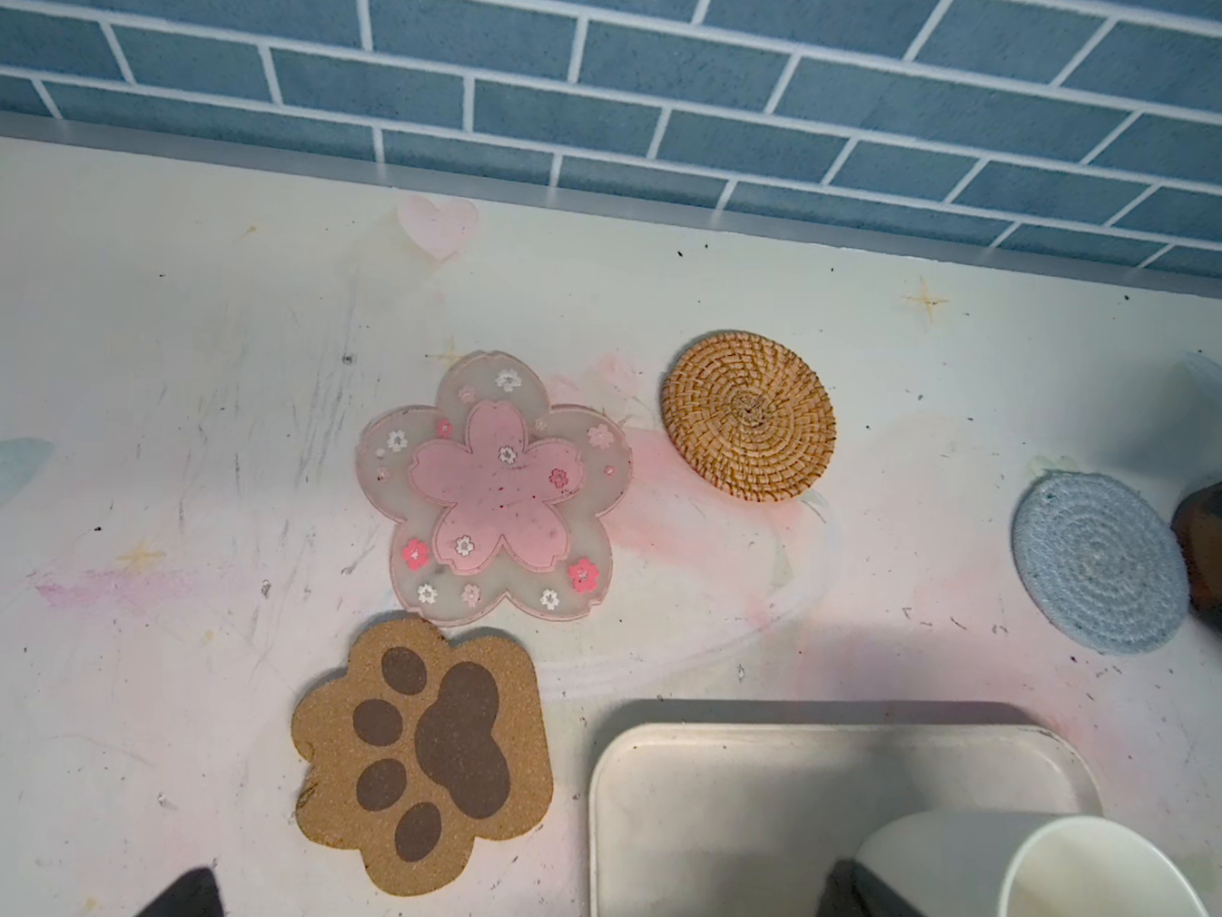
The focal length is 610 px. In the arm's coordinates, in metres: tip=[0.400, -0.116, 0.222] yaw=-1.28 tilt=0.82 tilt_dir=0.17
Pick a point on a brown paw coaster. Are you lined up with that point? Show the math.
Brown paw coaster: pixel (417, 734)
Going straight down, the gripper lands at: (456, 807)
Offset right in the picture ≈ -0.020 m
Offset up in the picture ≈ 0.031 m
Picture right, in the arm's axes = (cos(yaw), sin(yaw)) = (cos(-1.28), sin(-1.28)) = (0.287, -0.958)
Picture up, in the arm's axes = (-sin(yaw), cos(yaw)) = (0.958, 0.287)
Move = offset right · picture right + offset up · picture up = -0.020 · (0.287, -0.958) + 0.031 · (0.958, 0.287) = (0.024, 0.028) m
Target = tip + move = (0.400, -0.116) + (0.024, 0.028) = (0.424, -0.088) m
Distance to move = √(0.024² + 0.028²) = 0.037 m
Lined up (within 0.02 m)? 0.037 ≥ 0.02, so no
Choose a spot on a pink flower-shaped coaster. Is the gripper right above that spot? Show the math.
Pink flower-shaped coaster: pixel (496, 474)
Going straight down, the gripper lands at: (456, 807)
Offset right in the picture ≈ 0.017 m
Offset up in the picture ≈ 0.162 m
Picture right, in the arm's axes = (cos(yaw), sin(yaw)) = (cos(-1.28), sin(-1.28)) = (0.287, -0.958)
Picture up, in the arm's axes = (-sin(yaw), cos(yaw)) = (0.958, 0.287)
Move = offset right · picture right + offset up · picture up = 0.017 · (0.287, -0.958) + 0.162 · (0.958, 0.287) = (0.160, 0.030) m
Target = tip + move = (0.400, -0.116) + (0.160, 0.030) = (0.560, -0.086) m
Distance to move = √(0.160² + 0.030²) = 0.163 m
Lined up (within 0.02 m)? 0.163 ≥ 0.02, so no
